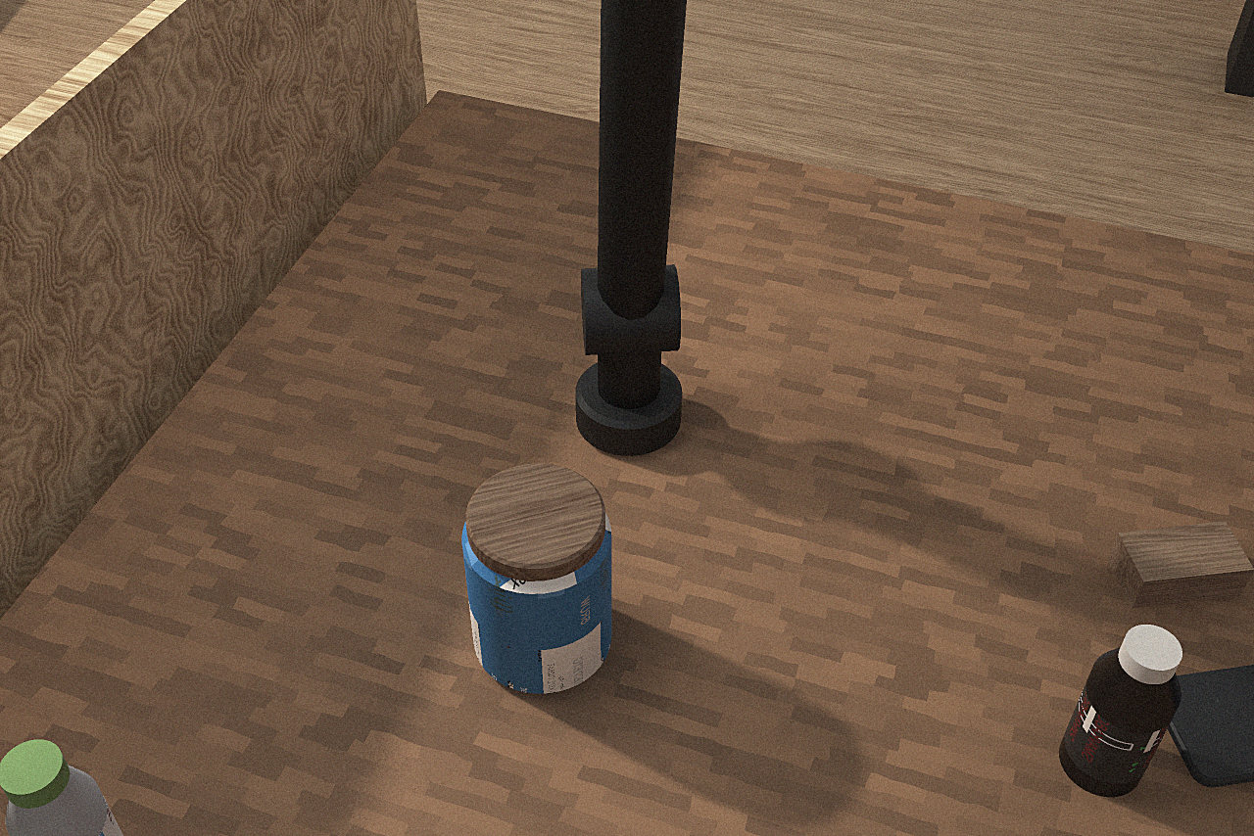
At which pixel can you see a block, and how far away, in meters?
[1180, 564], 0.893 meters

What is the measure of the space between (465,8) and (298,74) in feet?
6.73

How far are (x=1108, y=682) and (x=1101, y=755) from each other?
2.05 inches

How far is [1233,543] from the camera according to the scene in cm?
90.6

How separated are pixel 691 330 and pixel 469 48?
2.03 meters

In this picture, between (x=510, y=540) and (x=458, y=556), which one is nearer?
(x=510, y=540)

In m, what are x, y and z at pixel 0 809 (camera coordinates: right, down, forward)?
(-0.358, 0.224, 0.794)

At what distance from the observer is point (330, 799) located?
2.625ft

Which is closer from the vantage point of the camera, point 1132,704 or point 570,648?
point 1132,704

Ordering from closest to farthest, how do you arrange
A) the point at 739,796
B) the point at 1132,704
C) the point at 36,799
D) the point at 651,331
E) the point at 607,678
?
the point at 36,799
the point at 1132,704
the point at 739,796
the point at 607,678
the point at 651,331

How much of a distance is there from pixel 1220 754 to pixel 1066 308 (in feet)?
1.36

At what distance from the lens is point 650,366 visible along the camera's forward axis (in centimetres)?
95.8

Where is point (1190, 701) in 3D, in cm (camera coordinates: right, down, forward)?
(34.2, 17.2, 84.2)

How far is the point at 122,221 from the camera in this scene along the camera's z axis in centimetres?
94.6

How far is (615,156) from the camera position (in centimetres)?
79.1

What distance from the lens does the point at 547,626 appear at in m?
0.80

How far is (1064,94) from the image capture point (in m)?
2.84

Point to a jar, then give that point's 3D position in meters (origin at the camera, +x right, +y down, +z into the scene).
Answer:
(539,577), at (-0.049, 0.088, 0.771)

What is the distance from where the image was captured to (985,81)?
9.426 ft
